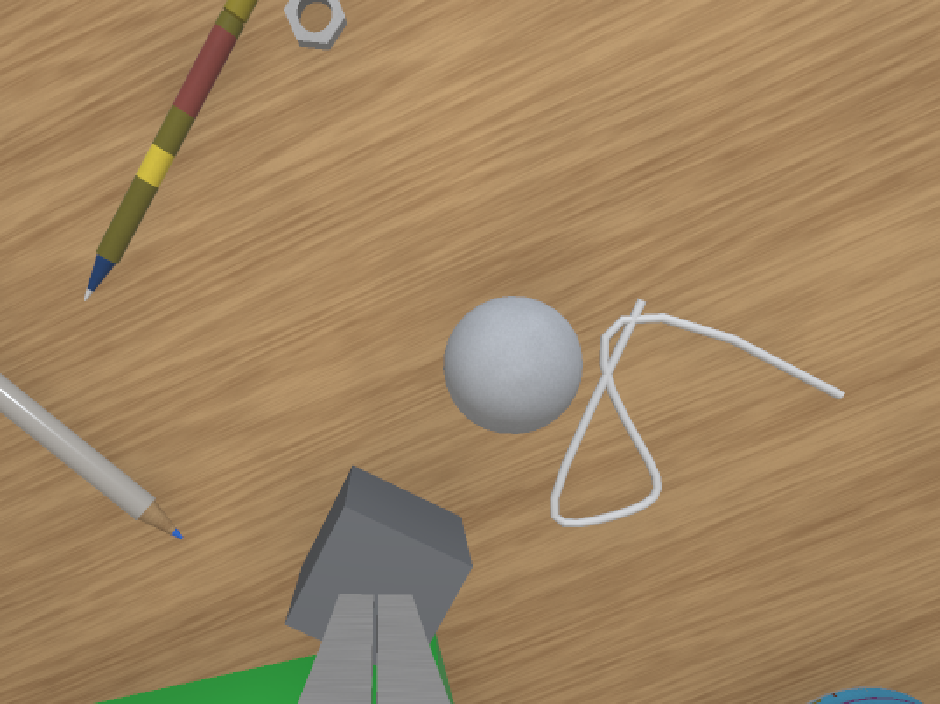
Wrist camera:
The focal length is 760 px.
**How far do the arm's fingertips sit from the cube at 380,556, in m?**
My estimate: 0.070 m.

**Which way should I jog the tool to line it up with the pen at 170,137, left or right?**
My answer: left.

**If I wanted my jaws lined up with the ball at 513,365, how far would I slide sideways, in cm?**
3.9 cm to the right, roughly.

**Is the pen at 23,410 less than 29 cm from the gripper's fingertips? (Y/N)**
Y

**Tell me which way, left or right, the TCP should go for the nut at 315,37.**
For the nut at 315,37, it's left.

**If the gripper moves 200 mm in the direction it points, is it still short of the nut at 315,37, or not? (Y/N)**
N

